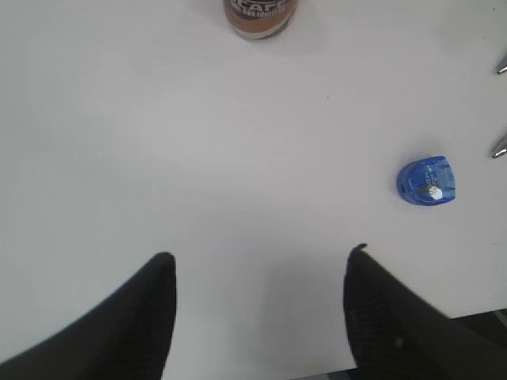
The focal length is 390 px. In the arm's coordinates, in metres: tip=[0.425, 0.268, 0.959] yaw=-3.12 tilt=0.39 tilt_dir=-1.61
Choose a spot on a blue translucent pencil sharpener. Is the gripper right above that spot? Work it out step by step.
Blue translucent pencil sharpener: at (426, 184)
Spot straight below the gripper: (252, 221)
Error right in the image ≈ 0.132 m
Error up in the image ≈ 0.031 m
Image right, in the arm's axes = (cos(yaw), sin(yaw)) = (cos(-3.12), sin(-3.12)) = (-1.000, -0.022)
Image up, in the arm's axes = (-sin(yaw), cos(yaw)) = (0.022, -1.000)
Move = error right × image right + error up × image up = 0.132 × (-1.000, -0.022) + 0.031 × (0.022, -1.000) = (-0.131, -0.034) m
Goal = tip + move = (0.425, 0.268) + (-0.131, -0.034) = (0.294, 0.234) m
Distance to move = √((-0.131)² + (-0.034)²) = 0.135 m
Lined up (within 0.02 m)? 0.135 ≥ 0.02, so no
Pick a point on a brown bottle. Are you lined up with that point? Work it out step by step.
Brown bottle: at (256, 19)
Spot straight below the gripper: (252, 221)
Error right in the image ≈ 0.000 m
Error up in the image ≈ 0.145 m
Image right, in the arm's axes = (cos(yaw), sin(yaw)) = (cos(-3.12), sin(-3.12)) = (-1.000, -0.022)
Image up, in the arm's axes = (-sin(yaw), cos(yaw)) = (0.022, -1.000)
Move = error right × image right + error up × image up = 0.000 × (-1.000, -0.022) + 0.145 × (0.022, -1.000) = (0.003, -0.145) m
Goal = tip + move = (0.425, 0.268) + (0.003, -0.145) = (0.428, 0.123) m
Distance to move = √(0.003² + (-0.145)²) = 0.145 m
Lined up (within 0.02 m)? 0.145 ≥ 0.02, so no
